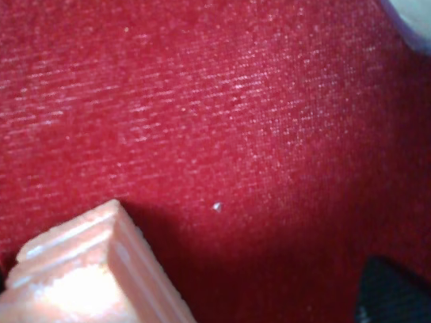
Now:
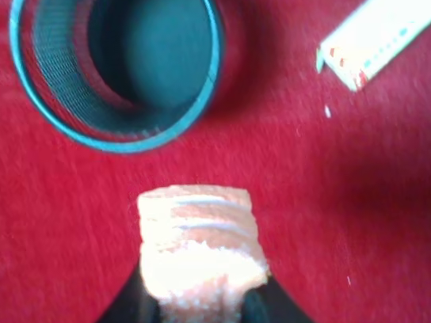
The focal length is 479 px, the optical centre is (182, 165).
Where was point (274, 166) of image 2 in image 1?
out of view
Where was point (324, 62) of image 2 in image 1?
out of view
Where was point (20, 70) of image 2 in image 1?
out of view
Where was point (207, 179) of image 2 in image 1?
out of view
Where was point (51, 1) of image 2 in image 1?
out of view
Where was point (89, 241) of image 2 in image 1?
out of view
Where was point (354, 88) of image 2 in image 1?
out of view
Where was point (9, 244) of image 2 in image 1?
out of view
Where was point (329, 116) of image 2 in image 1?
out of view
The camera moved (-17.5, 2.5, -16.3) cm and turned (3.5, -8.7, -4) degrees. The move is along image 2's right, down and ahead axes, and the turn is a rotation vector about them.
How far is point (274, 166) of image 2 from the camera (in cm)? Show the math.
Same point in image 1: out of view, so can't triangulate
Depth ≈ 30.3 cm
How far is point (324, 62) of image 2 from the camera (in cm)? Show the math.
Same point in image 1: out of view, so can't triangulate
Depth ≈ 28.1 cm
